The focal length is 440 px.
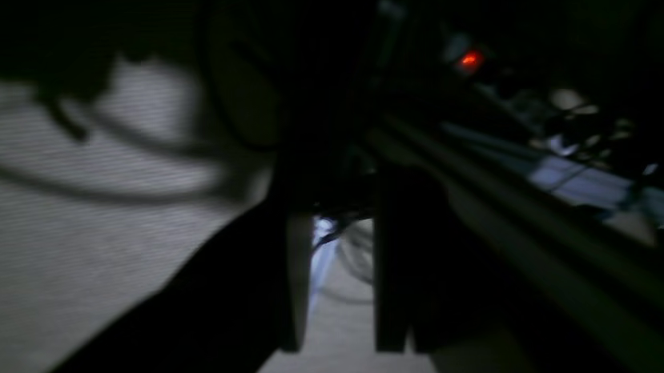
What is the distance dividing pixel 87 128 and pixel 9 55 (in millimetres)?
103

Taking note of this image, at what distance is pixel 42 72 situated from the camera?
20.32 inches

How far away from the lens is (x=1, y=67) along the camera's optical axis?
508 mm

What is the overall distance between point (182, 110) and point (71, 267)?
26.1 centimetres

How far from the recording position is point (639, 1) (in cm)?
59.5

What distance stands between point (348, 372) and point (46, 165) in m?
0.527

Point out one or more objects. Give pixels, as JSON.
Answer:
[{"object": "metal rail", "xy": [594, 255]}]

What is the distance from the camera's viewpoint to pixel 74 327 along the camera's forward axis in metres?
0.612

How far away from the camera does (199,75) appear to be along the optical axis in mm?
543

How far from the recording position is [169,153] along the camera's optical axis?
564mm

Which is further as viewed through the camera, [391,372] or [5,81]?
[391,372]

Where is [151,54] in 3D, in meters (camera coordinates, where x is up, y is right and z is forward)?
(0.150, -0.206, 0.528)

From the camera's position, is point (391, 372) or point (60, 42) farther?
point (391, 372)

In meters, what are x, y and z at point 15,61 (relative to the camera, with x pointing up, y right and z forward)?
(0.136, -0.346, 0.508)

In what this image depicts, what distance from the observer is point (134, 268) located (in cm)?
60.2

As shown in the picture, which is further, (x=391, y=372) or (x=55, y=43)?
(x=391, y=372)

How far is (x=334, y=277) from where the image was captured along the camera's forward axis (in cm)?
64.3

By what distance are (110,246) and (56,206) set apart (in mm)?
79
